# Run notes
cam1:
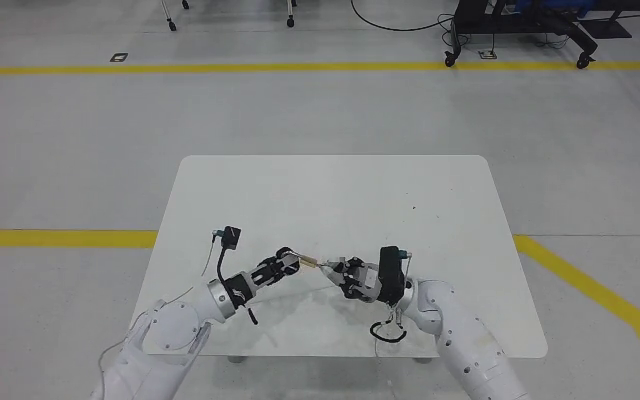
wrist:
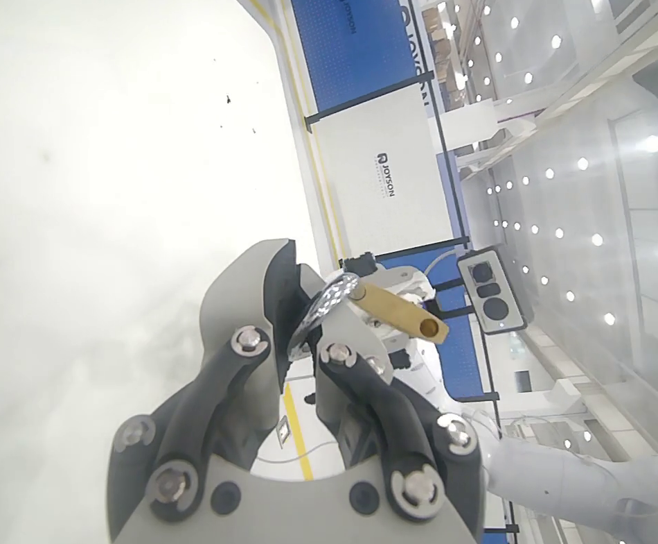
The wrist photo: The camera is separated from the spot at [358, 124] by 2.90 m.
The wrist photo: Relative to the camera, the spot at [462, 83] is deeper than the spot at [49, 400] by 6.38 m.
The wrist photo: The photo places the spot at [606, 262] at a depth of 5.45 m.
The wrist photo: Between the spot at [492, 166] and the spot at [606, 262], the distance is 2.90 m.
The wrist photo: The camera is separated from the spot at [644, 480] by 0.41 m.
